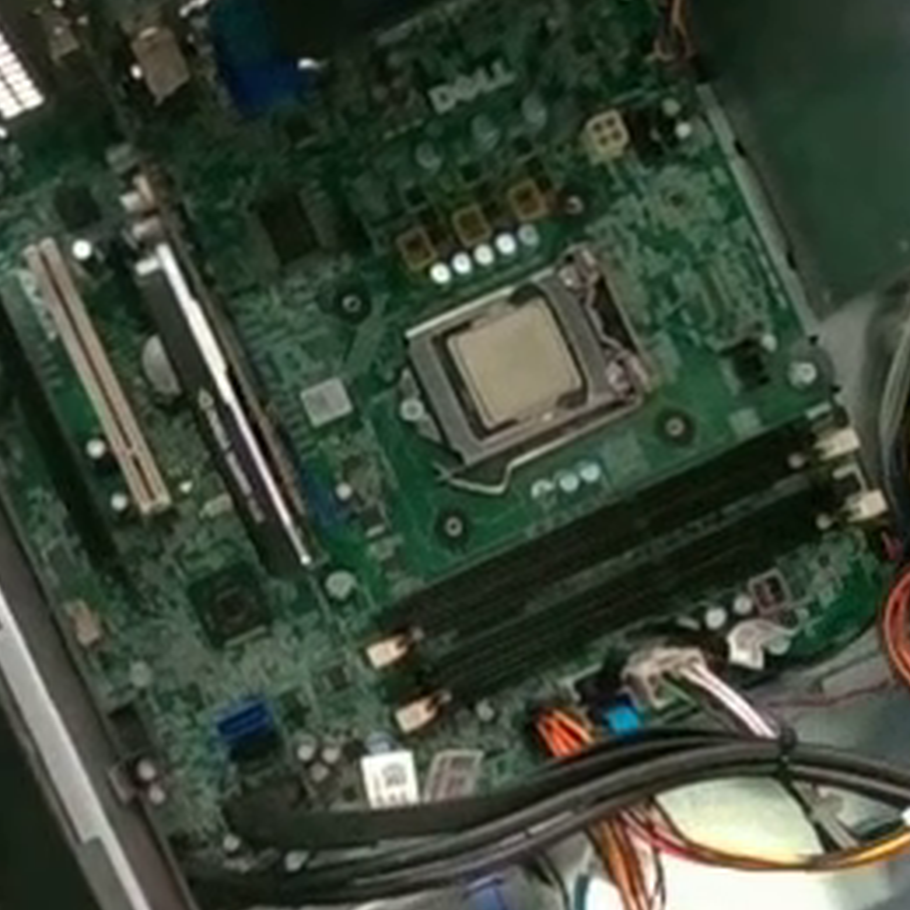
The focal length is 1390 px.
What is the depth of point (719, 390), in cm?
43.2
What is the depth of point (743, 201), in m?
0.43
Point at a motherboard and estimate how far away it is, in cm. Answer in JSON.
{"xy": [393, 386], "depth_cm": 42.8}
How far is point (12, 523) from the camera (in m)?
0.42
